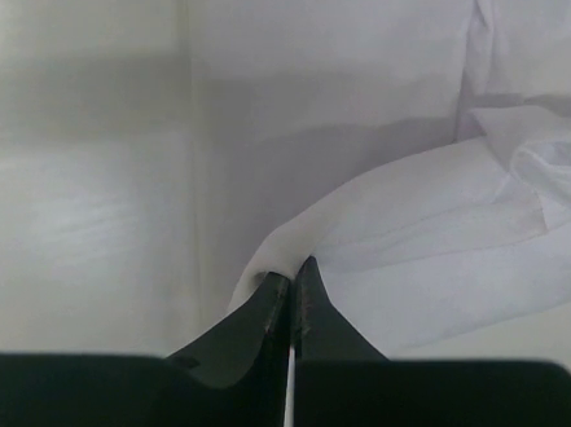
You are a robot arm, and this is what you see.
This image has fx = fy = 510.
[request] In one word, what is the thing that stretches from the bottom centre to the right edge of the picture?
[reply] Cloth
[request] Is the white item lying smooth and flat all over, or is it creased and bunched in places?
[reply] It is creased and bunched in places.
[request] Give me the range from the camera to the cloth at column 446, row 242. Tell me briefly.
[reply] Roughly 8.7 in from the viewpoint.
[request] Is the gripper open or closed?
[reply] The gripper is closed, with its fingertips together.
